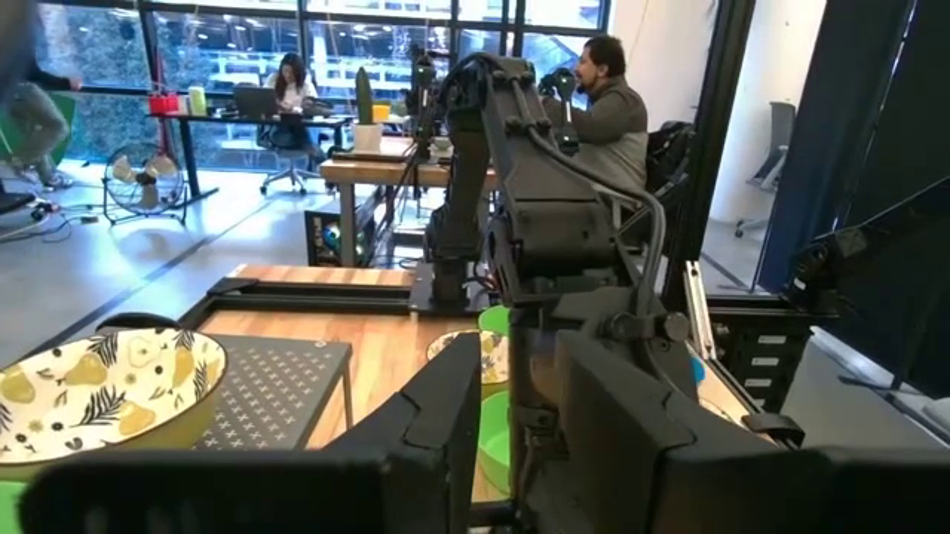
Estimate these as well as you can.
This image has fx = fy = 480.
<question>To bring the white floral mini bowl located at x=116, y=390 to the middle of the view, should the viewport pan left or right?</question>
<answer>left</answer>
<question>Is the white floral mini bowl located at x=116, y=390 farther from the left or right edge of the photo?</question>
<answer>right</answer>
